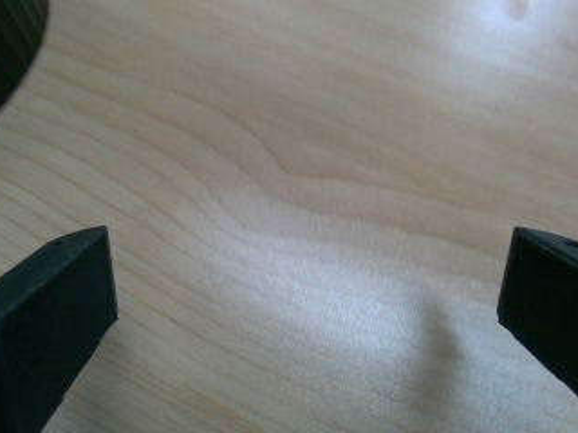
What's the 3D distance the point at <37, 195> to the point at <197, 163>?
A. 27 mm B. 56 mm C. 13 mm D. 6 mm
B

Which one is less deep in the scene, the point at <214, 386> or the point at <37, 195>?
A. the point at <37, 195> B. the point at <214, 386>
B

i need the depth for the point at <197, 163>
A. 289 mm B. 137 mm C. 65 mm
B

What's the depth of the point at <237, 119> in this frame?
A. 145 mm B. 19 mm C. 73 mm D. 37 mm
A

Depth of the point at <138, 42> from the viewer?
A. 90 mm B. 159 mm
B

How far from the camera would you say the point at <156, 67> is?
A. 154 mm B. 72 mm
A

How far is it from the point at <156, 67> over to the point at <237, 119>?
A. 42 mm B. 71 mm
A

